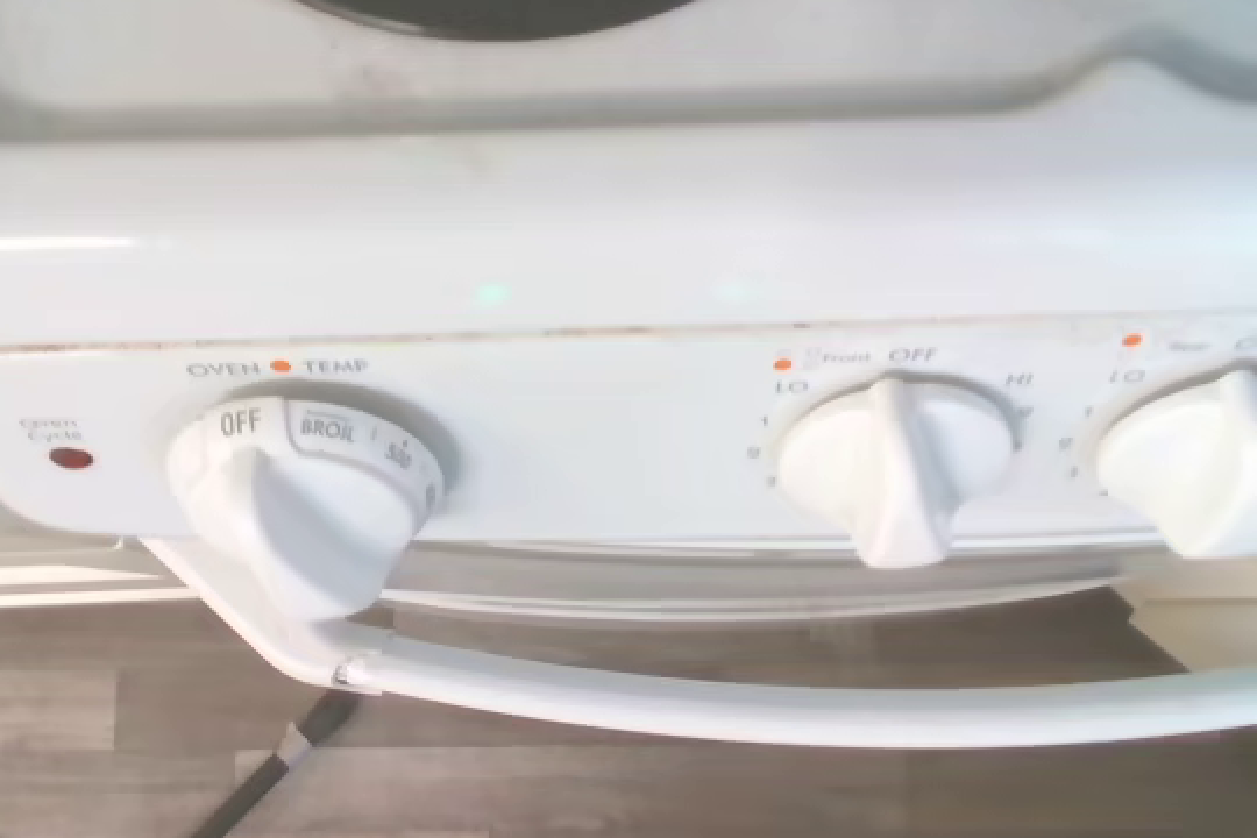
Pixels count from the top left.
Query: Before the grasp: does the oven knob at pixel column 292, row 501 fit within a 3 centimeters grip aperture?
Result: no
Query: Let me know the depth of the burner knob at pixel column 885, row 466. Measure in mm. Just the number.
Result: 288
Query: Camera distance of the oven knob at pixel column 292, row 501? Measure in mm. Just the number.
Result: 290
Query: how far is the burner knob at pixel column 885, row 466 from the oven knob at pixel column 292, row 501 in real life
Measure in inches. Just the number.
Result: 4.8
